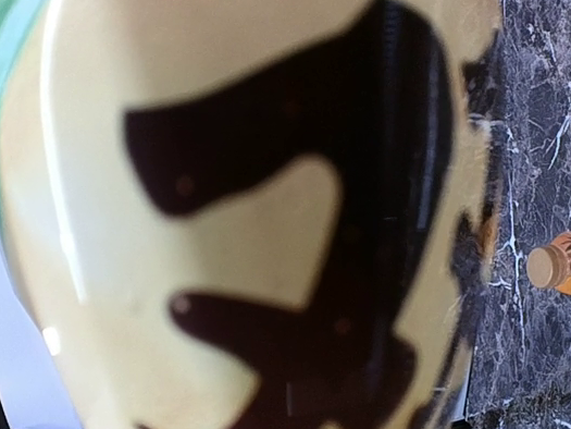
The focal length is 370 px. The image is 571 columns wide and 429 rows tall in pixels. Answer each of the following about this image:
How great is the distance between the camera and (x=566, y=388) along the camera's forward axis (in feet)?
1.138

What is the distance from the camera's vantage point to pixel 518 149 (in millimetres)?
462

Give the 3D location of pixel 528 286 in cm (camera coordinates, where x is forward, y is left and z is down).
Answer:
(44.8, -34.6, 10.2)

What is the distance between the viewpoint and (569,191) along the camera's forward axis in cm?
36.5

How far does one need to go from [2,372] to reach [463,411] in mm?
900

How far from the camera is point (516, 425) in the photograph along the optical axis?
17.11 inches

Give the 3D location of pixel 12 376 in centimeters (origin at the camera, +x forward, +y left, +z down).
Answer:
(53.8, 52.6, 31.2)

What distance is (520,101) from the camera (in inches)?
17.48

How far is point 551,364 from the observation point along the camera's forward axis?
381 millimetres

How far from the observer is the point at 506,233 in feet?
1.651

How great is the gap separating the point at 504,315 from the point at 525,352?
2.95 inches

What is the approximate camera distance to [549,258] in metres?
0.280

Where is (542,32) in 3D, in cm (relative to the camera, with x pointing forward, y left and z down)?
(37.0, -33.8, -23.9)

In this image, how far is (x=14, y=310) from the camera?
530 millimetres
